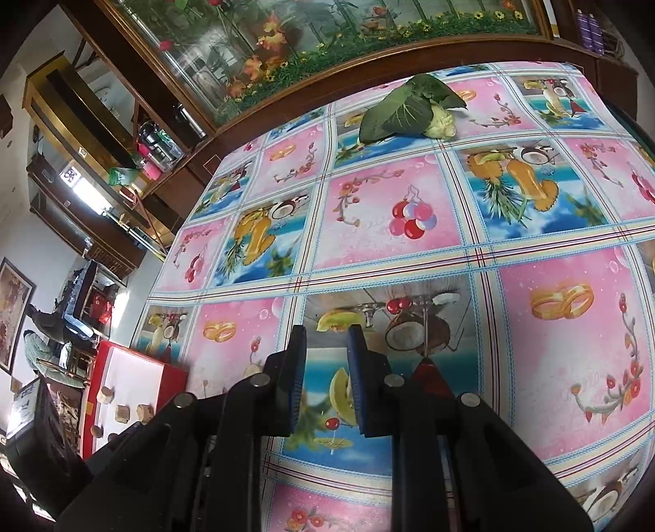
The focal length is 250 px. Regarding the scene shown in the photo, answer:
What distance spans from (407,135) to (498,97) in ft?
0.52

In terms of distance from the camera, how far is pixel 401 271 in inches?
6.87

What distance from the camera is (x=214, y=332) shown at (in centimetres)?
23.4

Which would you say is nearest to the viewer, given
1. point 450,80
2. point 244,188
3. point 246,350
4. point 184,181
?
point 246,350

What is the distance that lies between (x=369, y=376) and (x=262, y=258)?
20.1cm

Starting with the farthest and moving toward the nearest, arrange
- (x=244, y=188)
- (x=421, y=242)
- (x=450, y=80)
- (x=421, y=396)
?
1. (x=244, y=188)
2. (x=450, y=80)
3. (x=421, y=242)
4. (x=421, y=396)

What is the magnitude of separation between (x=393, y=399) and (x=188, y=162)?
4.872 feet

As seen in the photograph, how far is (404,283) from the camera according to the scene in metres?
0.17

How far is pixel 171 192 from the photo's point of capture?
1337 mm

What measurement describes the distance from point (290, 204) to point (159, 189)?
59.73 inches

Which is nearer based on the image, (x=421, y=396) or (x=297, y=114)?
(x=421, y=396)

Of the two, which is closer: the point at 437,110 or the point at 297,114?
the point at 437,110

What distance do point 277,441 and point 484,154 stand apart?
30.8 cm

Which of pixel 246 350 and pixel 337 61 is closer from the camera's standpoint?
pixel 246 350

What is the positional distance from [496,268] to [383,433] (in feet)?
0.43

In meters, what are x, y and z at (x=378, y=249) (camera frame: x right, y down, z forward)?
(0.043, -0.017, 0.195)

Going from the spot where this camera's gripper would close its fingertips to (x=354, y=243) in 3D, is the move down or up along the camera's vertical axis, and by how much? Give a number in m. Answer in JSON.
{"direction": "up", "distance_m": 0.059}

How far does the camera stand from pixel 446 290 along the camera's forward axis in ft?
0.49

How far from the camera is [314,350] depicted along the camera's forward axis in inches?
6.82

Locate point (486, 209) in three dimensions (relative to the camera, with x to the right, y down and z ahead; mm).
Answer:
(127, -47, 165)

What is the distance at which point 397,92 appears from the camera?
0.25 metres

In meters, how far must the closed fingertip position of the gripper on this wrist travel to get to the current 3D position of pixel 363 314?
0.05

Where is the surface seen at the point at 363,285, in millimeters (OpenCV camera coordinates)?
(28, 11, 183)

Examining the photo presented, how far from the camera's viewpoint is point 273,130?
1.416 feet

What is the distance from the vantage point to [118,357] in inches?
11.52

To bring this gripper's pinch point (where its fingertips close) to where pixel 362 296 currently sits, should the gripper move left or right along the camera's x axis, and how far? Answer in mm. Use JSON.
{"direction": "right", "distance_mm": 26}

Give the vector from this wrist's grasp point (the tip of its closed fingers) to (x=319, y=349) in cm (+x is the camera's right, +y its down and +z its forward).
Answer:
(-0.4, 1.9, 4.2)
